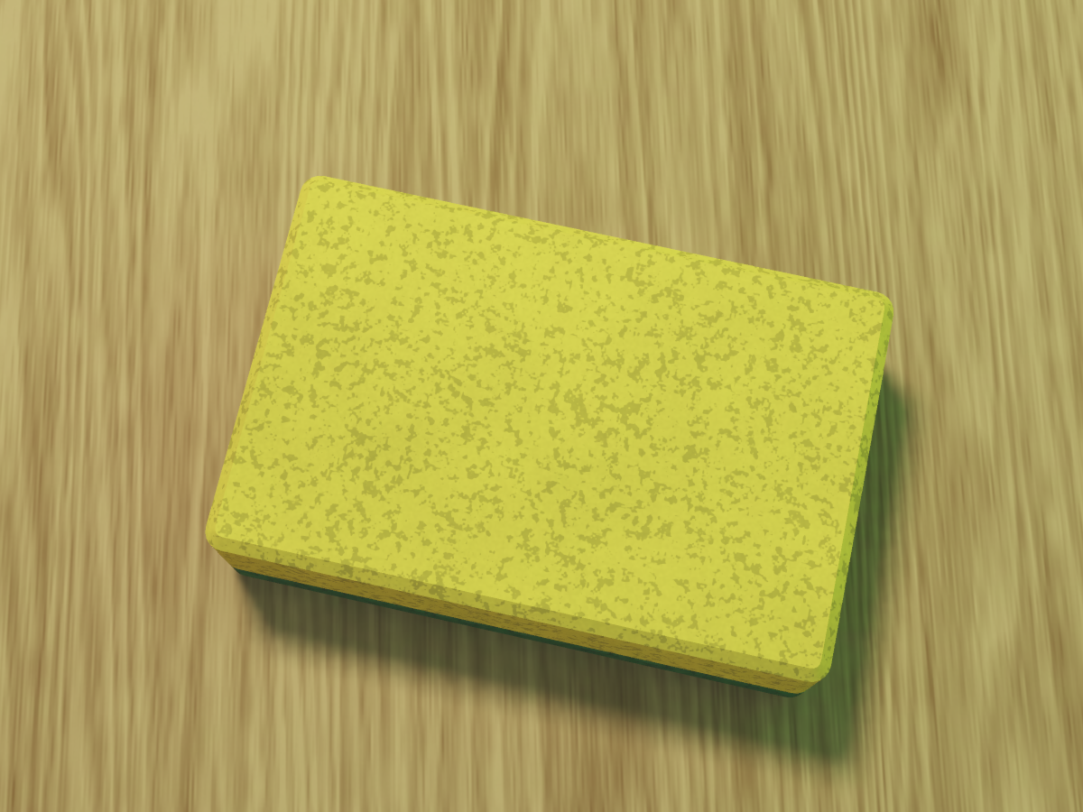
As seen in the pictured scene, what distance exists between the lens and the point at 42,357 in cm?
32.5

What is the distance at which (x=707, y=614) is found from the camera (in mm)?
285

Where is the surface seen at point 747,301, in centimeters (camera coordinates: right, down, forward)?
(3.6, -1.8, 29.9)

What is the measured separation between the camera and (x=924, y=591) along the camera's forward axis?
31.4 cm

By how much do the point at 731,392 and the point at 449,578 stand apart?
5.8 centimetres

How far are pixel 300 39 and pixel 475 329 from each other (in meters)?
0.08

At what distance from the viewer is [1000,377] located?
32.4 cm

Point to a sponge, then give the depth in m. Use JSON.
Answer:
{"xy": [556, 436], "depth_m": 0.293}

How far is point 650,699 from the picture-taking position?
0.31 metres

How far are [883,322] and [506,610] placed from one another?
8.2 centimetres

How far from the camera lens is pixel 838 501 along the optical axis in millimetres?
290

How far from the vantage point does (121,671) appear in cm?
30.9

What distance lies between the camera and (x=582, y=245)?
0.991 feet

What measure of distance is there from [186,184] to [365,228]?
0.168ft

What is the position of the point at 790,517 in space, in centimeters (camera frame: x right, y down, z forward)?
(4.2, 1.9, 28.9)

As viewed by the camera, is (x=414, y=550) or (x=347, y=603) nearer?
(x=414, y=550)

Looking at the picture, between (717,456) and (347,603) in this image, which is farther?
(347,603)
